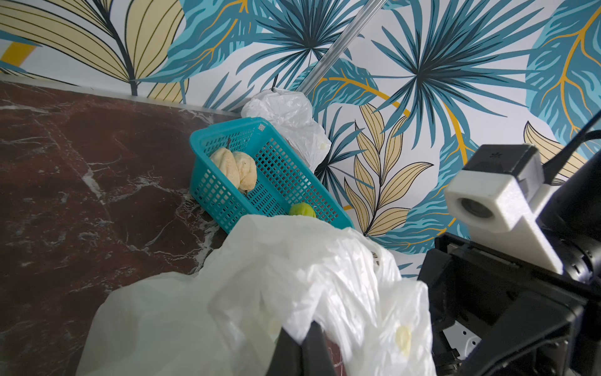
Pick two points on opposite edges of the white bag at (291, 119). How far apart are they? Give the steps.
Real size ~ 28.5 cm
Edges: (258, 93), (329, 149)
Size in the image = sqrt((329 - 258)**2 + (149 - 93)**2) = 90 px
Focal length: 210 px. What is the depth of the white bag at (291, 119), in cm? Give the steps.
Distance = focal length * real size / size in the image = 210 * 28.5 / 90 = 66.5 cm
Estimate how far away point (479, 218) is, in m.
0.139
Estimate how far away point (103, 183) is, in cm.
28.3
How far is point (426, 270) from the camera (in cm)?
18.1
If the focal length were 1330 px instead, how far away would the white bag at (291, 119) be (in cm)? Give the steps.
Distance = focal length * real size / size in the image = 1330 * 28.5 / 90 = 421.2 cm
